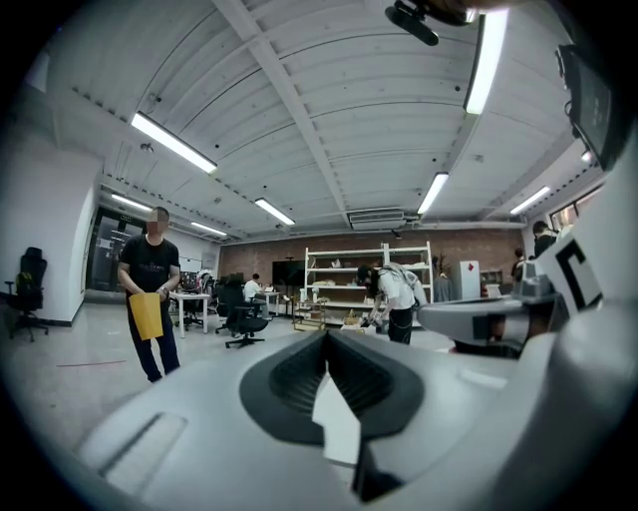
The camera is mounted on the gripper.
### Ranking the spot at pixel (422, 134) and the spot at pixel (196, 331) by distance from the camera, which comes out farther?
spot at pixel (196, 331)

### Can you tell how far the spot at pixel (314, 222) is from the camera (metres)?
4.22

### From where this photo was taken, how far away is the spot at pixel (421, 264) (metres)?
2.99

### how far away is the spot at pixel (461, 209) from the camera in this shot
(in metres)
2.91

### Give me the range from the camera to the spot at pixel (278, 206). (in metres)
3.37

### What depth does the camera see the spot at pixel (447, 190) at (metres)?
2.36

